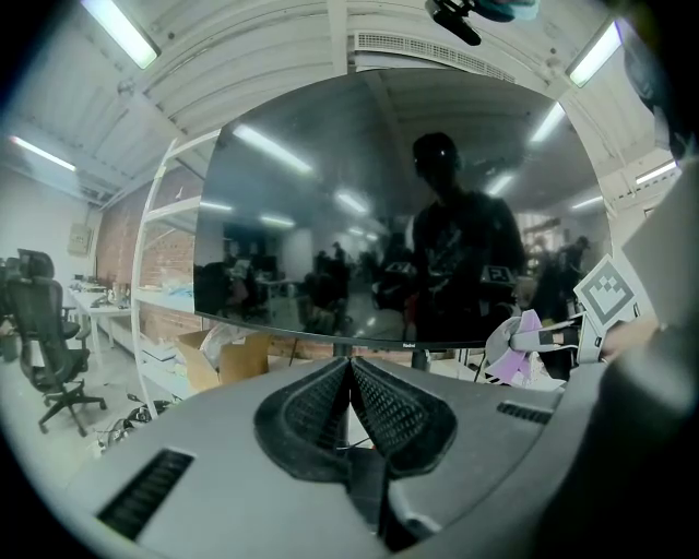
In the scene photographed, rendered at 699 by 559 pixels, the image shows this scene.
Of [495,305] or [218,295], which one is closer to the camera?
[495,305]

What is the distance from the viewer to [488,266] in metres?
0.24

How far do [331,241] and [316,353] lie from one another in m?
1.07

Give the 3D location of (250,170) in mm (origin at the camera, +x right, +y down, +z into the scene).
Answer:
(-265, -285, 364)

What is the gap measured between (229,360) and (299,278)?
1.792 ft

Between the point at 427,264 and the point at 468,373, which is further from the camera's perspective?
the point at 468,373

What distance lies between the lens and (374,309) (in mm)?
298

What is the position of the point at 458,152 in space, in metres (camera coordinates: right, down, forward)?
(0.220, -0.248, 0.248)

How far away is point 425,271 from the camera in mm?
275

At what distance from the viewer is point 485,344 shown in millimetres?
244

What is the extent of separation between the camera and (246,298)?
1.221 feet

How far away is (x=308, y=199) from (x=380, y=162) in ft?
0.55

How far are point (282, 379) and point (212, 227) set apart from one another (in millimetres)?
541

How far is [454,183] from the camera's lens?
255 millimetres

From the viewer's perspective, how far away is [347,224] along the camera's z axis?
30.8 cm

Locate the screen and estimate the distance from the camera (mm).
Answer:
[371,209], 296 mm

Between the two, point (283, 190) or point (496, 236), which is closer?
point (496, 236)

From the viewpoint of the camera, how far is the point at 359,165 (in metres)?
0.30
